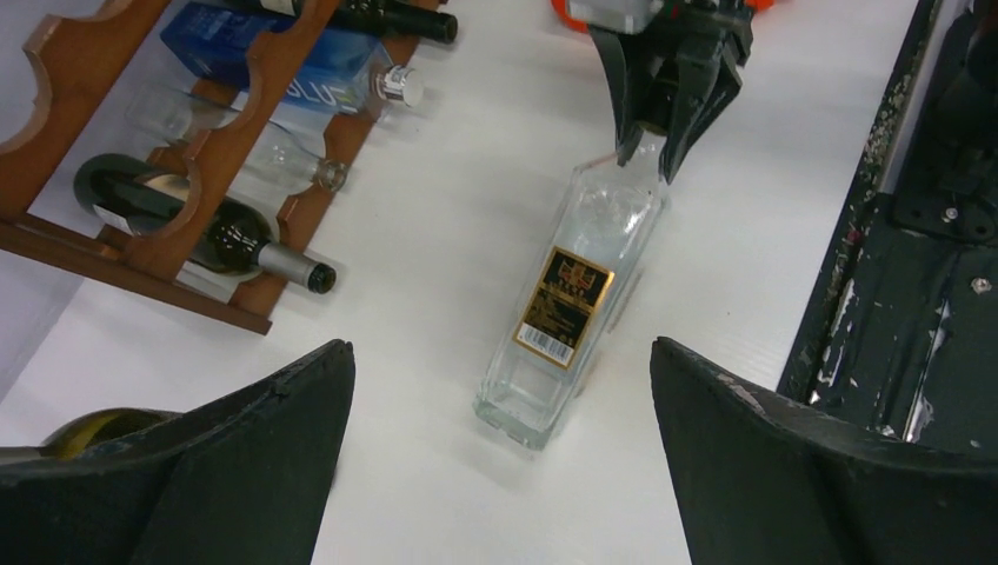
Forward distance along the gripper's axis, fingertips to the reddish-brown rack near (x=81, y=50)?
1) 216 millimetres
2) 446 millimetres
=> 1)
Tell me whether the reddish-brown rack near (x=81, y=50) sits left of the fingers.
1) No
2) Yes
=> 2)
